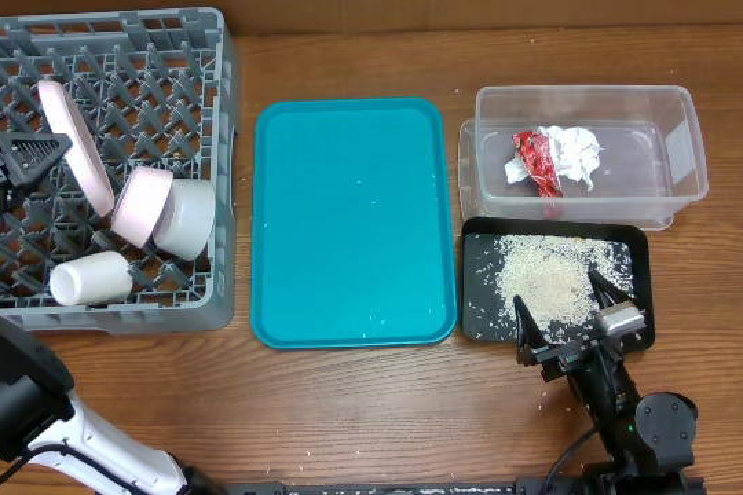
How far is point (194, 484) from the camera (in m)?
0.70
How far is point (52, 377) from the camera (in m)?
0.50
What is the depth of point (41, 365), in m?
0.50
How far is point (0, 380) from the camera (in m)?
0.49
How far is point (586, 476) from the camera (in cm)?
72.4
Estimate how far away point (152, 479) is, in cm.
63.5
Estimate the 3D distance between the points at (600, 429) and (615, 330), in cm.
12.7
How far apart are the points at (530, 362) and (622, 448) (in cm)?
12.5
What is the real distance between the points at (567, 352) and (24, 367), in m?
0.52
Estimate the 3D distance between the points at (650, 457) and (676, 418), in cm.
4.4
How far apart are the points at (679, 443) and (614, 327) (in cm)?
18.4
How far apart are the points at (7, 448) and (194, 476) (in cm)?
23.8
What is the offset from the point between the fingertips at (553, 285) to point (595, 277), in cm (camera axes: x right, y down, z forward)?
4.7, -1.0, -0.3
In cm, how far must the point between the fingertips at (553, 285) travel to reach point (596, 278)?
4.9
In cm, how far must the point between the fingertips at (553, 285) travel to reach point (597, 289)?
5.3
